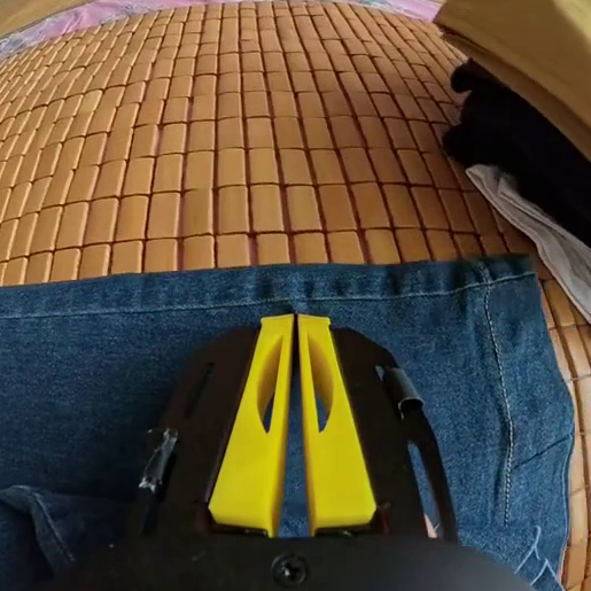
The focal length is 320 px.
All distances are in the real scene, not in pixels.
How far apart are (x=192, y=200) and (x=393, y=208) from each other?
0.136 metres

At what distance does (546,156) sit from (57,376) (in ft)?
1.093

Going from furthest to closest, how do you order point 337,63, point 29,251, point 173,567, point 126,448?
point 337,63
point 29,251
point 126,448
point 173,567

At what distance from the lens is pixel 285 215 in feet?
0.668

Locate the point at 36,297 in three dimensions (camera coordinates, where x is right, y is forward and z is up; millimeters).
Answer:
(-166, 166, 1)

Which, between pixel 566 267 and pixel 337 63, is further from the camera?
pixel 337 63

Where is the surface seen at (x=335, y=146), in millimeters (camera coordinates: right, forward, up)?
(31, 233, 115)

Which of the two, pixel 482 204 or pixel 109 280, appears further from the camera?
pixel 482 204

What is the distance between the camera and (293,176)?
216mm

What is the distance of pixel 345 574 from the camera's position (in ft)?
0.130

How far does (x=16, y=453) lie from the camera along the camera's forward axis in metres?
0.127

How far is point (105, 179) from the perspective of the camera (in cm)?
20.8

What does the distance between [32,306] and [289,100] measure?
0.830ft

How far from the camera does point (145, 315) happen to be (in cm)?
16.6

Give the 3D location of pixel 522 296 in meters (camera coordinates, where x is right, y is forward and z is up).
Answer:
(0.155, 0.187, 0.001)

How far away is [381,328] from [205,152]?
0.176 meters

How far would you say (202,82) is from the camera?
0.847ft

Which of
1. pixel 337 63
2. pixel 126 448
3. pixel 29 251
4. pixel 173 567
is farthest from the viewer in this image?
pixel 337 63

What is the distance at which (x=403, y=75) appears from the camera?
0.281 metres

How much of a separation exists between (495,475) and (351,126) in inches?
10.46

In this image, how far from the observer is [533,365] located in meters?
0.170

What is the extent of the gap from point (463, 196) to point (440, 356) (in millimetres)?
132

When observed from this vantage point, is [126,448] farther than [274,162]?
No
